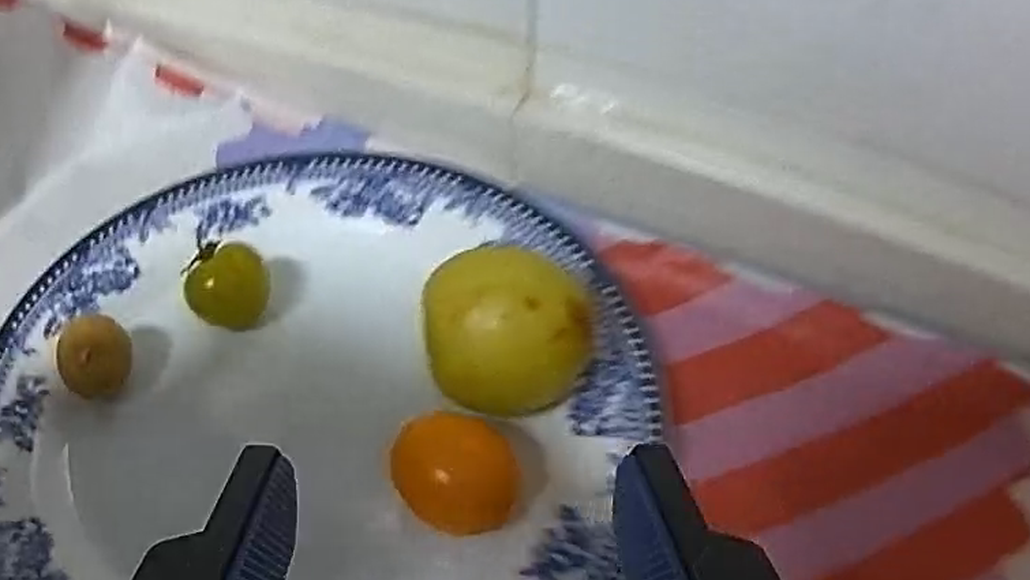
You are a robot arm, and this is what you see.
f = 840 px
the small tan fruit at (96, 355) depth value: 246 mm
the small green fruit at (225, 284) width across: 29 mm
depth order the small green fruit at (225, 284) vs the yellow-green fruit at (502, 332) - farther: The small green fruit
